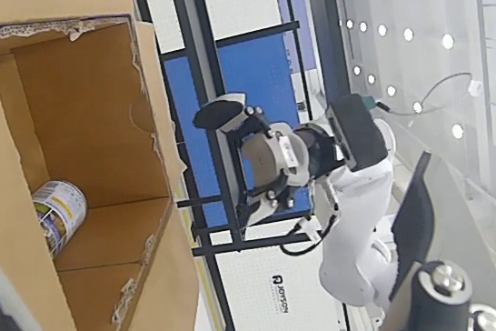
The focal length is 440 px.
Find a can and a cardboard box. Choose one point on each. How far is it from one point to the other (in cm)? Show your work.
Can: at (59, 205), depth ≈ 44.6 cm
Cardboard box: at (51, 85), depth ≈ 52.6 cm
Difference in the image plane ≈ 13.8 cm
Depth difference = 52.6 - 44.6 = 8.0 cm
Total distance = √(difference in the image plane² + depth difference²) = √(13.8² + 8.0²) = 16.0 cm
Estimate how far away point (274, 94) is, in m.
3.23
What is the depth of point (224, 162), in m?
1.14
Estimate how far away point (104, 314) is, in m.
0.34
